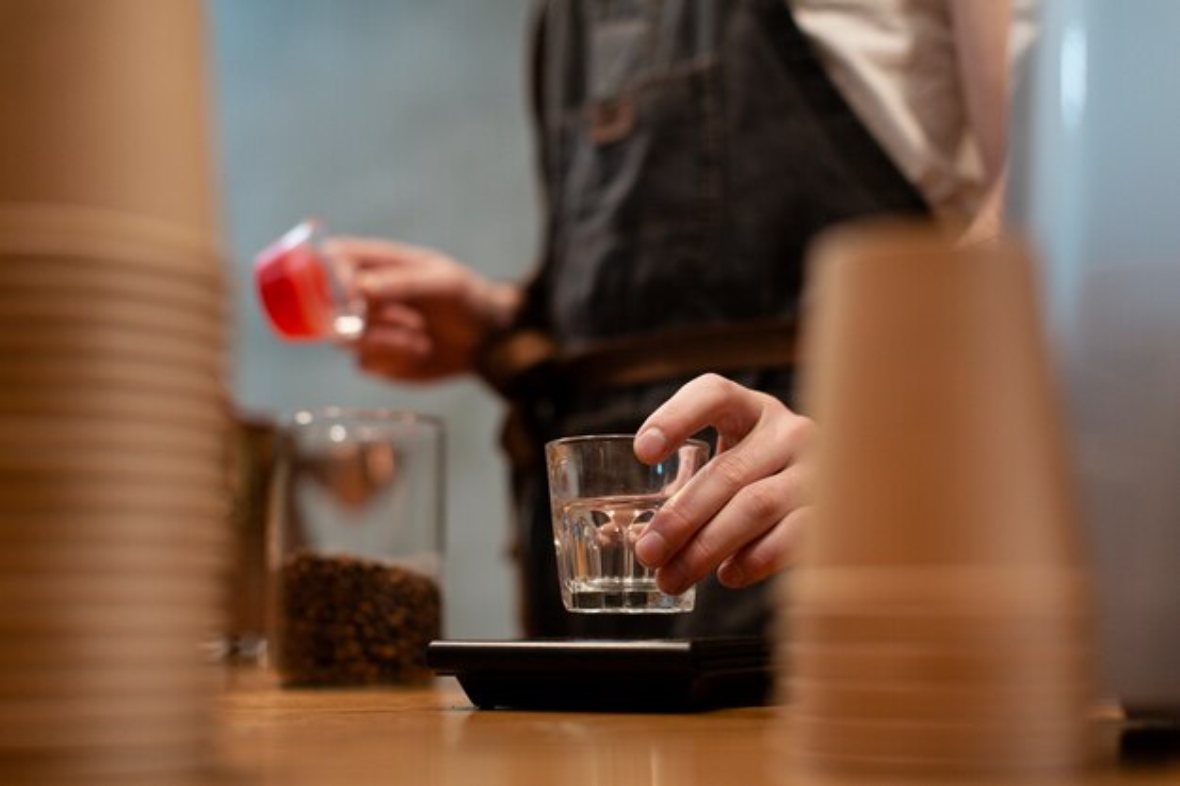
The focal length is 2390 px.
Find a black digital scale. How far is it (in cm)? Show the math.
Location: (607, 671)
Edges: (430, 664), (770, 675)
Span in the image = sqrt((770 - 430)^2 + (675 - 664)^2) = 340 px
Physical span ≈ 14.9 cm
Depth = focal length * physical span / span in the image = 2390 * 14.9 / 340 = 104.7 cm
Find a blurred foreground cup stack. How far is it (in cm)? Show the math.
Location: (934, 521)
Edges: (915, 223), (952, 773)
Span in the image = sqrt((952 - 915)^2 + (773 - 223)^2) = 551 px
Physical span ≈ 17.1 cm
Depth = focal length * physical span / span in the image = 2390 * 17.1 / 551 = 74.2 cm
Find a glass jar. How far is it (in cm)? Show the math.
Location: (355, 547)
Edges: (347, 683), (364, 409)
Span in the image = sqrt((364 - 347)^2 + (683 - 409)^2) = 275 px
Physical span ≈ 16.2 cm
Depth = focal length * physical span / span in the image = 2390 * 16.2 / 275 = 140.8 cm
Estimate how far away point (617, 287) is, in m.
1.652
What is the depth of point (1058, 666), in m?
0.744
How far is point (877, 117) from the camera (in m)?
1.537
